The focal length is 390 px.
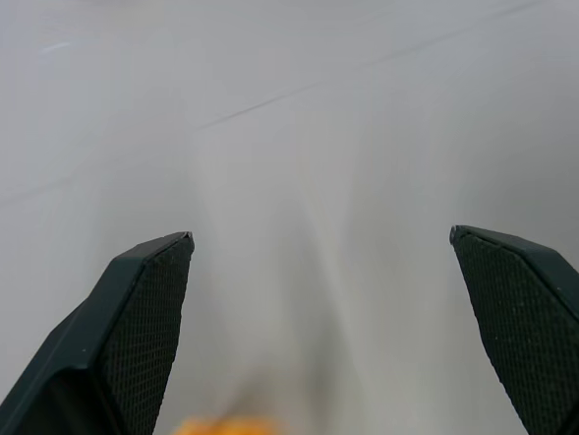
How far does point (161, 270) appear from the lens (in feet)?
0.256

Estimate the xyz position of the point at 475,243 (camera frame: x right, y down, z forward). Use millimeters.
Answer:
(43, 6, 89)

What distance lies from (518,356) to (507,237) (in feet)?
0.081

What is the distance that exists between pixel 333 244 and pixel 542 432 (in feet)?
0.469

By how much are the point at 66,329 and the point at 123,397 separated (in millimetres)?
14

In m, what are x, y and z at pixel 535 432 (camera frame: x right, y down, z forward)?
(0.043, 0.038, 0.067)

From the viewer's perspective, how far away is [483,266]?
8.5 cm

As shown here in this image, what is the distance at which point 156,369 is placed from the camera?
0.240ft

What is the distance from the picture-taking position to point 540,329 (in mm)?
66

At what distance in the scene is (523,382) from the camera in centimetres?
7.0

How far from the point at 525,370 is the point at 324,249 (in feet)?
0.450

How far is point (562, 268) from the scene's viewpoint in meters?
0.067

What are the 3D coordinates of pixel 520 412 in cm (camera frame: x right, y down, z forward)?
(4.3, 3.7, 7.1)

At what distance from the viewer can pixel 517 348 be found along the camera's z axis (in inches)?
2.85

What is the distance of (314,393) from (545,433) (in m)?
0.116

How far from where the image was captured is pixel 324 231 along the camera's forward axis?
20.8 centimetres

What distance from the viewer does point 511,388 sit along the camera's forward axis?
74 millimetres
